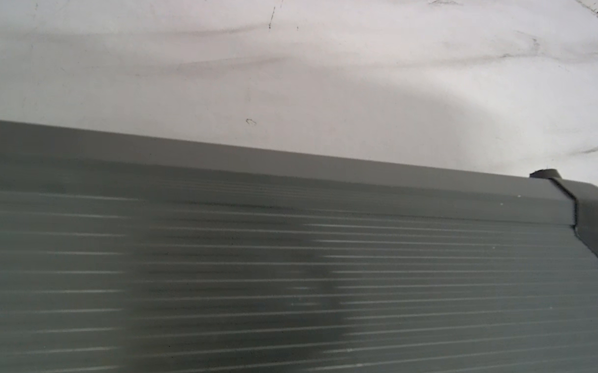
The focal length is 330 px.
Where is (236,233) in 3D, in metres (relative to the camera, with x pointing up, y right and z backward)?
(-0.017, -0.023, -0.121)

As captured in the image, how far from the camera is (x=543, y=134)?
31.5cm

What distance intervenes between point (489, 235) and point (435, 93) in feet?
0.54

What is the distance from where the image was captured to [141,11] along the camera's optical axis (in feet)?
0.69

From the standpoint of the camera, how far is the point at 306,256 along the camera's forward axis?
0.13 meters

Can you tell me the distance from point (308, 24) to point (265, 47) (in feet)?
0.13

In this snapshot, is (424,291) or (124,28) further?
(124,28)

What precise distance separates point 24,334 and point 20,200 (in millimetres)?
39

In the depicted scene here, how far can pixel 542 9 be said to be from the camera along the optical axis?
0.35 metres

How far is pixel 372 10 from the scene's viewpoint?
273 mm

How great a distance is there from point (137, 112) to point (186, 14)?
71mm

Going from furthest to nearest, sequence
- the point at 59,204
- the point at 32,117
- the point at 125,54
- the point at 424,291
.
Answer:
the point at 125,54
the point at 32,117
the point at 424,291
the point at 59,204

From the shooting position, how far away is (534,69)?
1.075 feet

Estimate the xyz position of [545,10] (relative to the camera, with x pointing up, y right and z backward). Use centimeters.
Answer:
(15.9, 23.7, -34.7)

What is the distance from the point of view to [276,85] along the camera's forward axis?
0.23 meters

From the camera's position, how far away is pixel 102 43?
0.20m

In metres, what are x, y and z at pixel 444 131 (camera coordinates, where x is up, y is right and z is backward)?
(0.041, 0.117, -0.279)

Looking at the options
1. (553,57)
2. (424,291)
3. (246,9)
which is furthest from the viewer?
(553,57)

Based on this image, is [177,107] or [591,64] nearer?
[177,107]

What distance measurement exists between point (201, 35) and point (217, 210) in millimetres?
148

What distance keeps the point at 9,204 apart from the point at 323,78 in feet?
0.66

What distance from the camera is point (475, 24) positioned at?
310mm

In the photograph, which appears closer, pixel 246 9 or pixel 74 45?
pixel 74 45
